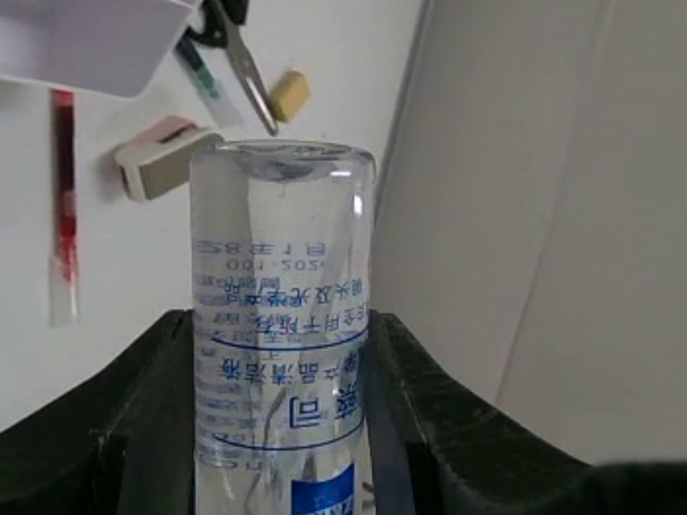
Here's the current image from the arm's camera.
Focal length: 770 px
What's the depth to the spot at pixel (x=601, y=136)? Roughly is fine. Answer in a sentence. It's about 71 cm away.
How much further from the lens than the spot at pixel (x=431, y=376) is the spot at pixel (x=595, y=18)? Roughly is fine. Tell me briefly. 60 cm, approximately.
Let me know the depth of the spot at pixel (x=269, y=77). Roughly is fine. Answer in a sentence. I'd estimate 54 cm.
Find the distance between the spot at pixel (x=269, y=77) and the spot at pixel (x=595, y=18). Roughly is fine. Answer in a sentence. I'd say 35 cm.
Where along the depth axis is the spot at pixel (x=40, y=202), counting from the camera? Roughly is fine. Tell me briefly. Roughly 41 cm.
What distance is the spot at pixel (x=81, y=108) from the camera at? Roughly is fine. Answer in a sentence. The depth is 41 cm.
